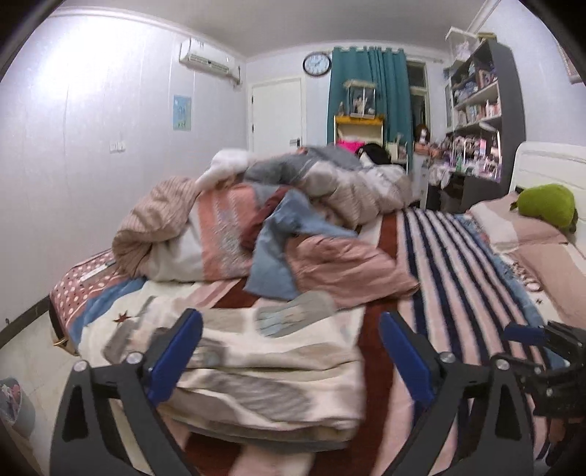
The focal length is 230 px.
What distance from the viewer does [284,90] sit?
2760 mm

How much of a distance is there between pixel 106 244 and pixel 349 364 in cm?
209.6

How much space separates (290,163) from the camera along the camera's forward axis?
692 millimetres

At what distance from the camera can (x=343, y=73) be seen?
7.532 ft

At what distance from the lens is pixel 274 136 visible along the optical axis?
3110 mm

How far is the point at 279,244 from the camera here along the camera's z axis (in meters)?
0.493

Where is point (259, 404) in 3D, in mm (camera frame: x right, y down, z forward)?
(-31, 149, 174)

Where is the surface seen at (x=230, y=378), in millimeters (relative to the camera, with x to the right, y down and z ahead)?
(-62, 136, 198)

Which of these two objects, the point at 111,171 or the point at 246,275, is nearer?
the point at 246,275

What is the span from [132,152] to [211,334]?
212.5 centimetres

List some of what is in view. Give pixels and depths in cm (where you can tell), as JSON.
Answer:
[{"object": "pink checked garment", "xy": [348, 267], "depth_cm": 43.0}, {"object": "cream pants", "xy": [271, 370], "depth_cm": 20.7}, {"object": "green plush", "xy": [546, 205]}]

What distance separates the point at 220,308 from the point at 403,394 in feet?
1.184

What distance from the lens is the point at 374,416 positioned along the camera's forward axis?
210 millimetres

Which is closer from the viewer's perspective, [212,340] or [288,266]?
[212,340]

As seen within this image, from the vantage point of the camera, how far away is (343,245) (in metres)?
0.444

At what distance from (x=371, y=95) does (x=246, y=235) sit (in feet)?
9.034

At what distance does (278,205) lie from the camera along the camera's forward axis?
1.627 ft

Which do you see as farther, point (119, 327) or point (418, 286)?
point (418, 286)
